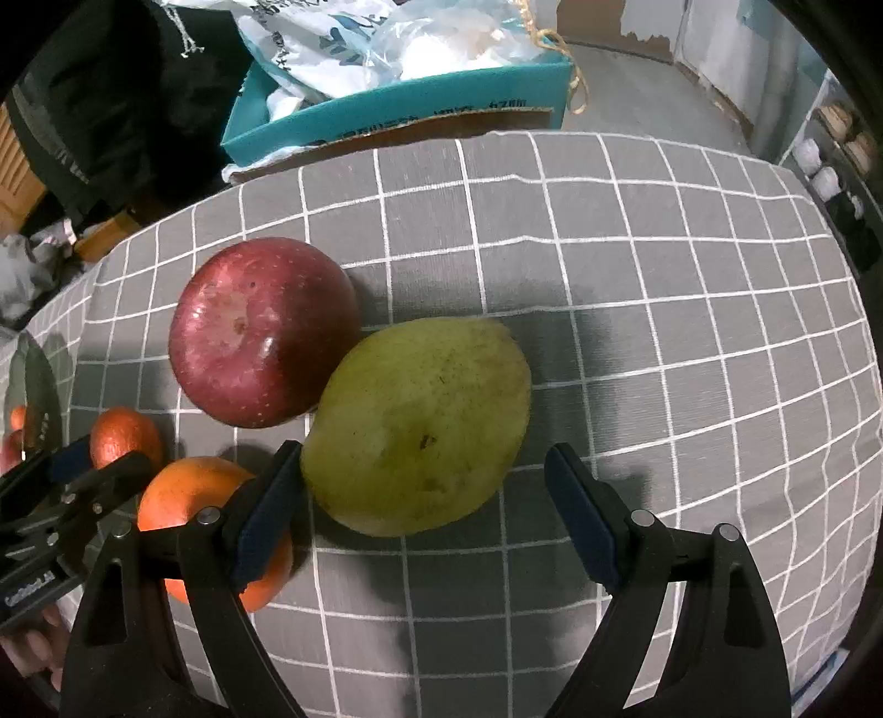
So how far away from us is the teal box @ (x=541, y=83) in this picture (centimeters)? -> 22.6 cm.
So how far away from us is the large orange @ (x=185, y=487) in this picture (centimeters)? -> 8.9 cm.
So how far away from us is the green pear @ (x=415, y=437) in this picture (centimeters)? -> 7.6 cm.
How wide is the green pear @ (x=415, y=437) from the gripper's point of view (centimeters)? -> 5.7 cm.
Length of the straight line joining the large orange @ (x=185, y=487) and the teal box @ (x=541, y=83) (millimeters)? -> 378 mm.
